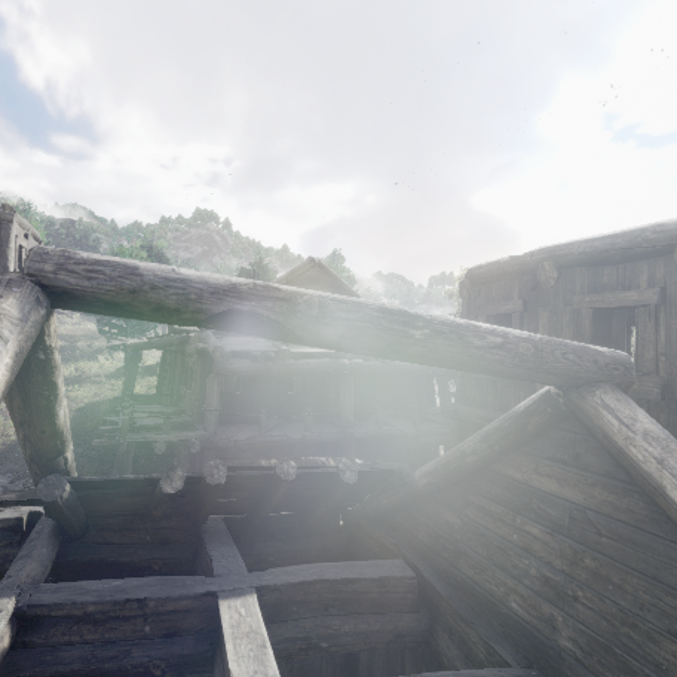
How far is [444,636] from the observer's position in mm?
5706

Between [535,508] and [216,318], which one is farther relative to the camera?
[535,508]

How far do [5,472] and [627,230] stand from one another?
20.4 m

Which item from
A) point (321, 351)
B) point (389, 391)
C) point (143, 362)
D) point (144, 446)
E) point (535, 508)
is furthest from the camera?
point (143, 362)

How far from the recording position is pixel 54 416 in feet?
14.5

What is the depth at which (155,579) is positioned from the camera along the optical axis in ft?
17.4

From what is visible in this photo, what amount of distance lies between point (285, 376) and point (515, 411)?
440 inches

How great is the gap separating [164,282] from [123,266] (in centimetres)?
31

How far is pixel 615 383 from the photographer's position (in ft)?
14.5

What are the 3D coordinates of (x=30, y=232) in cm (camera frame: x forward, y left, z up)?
(1693, 1156, 399)

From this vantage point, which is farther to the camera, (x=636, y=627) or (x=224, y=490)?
(x=224, y=490)

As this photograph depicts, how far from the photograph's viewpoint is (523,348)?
13.7 feet

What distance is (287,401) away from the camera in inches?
692

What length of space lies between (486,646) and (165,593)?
323 cm

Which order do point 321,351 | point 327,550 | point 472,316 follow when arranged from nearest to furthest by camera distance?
point 327,550 < point 472,316 < point 321,351

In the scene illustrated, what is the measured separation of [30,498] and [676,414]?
7.84 meters

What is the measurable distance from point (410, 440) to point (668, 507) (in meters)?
14.0

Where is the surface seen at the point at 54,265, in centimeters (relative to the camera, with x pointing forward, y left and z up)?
(318, 198, 52)

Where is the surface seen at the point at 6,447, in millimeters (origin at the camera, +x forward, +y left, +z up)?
(19766, 13963, -4521)

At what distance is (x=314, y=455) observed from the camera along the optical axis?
18.0 metres

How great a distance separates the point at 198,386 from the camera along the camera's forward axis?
16142 millimetres

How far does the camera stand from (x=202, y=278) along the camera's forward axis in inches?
138

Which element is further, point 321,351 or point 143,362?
point 143,362
